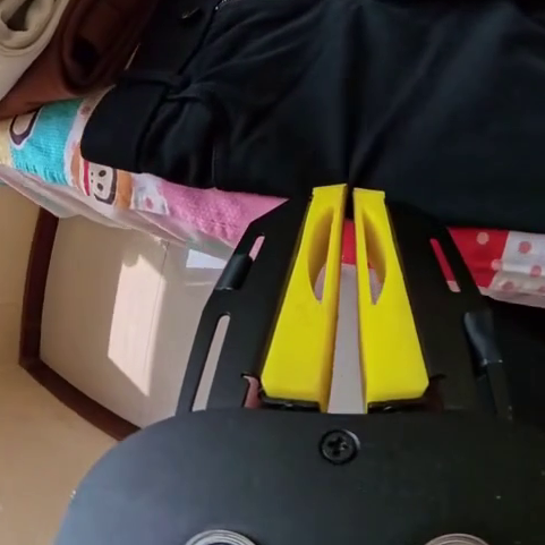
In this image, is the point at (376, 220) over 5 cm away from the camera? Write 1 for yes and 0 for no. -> 1
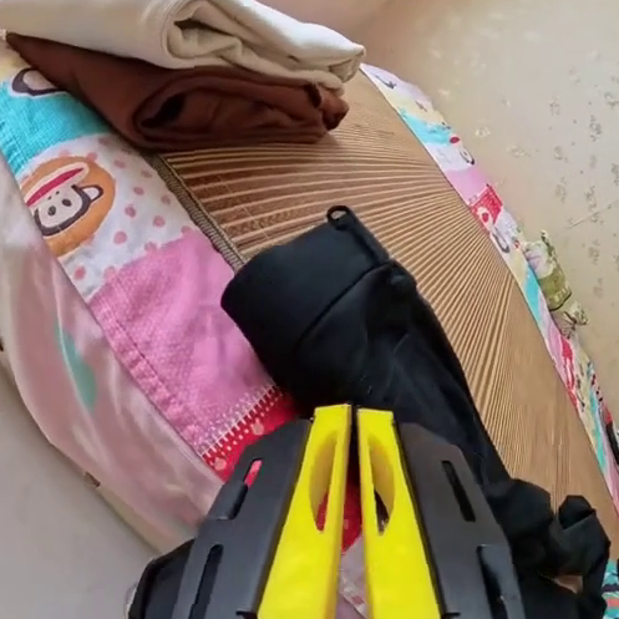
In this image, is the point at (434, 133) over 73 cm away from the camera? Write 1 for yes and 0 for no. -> 1
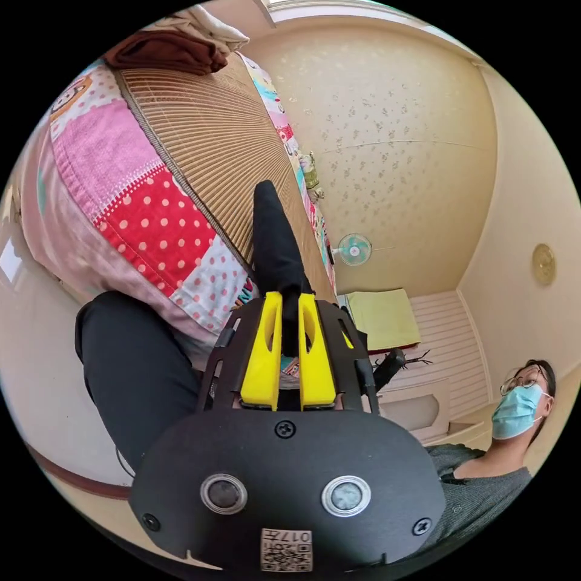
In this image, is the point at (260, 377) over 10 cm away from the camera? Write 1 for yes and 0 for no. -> 0
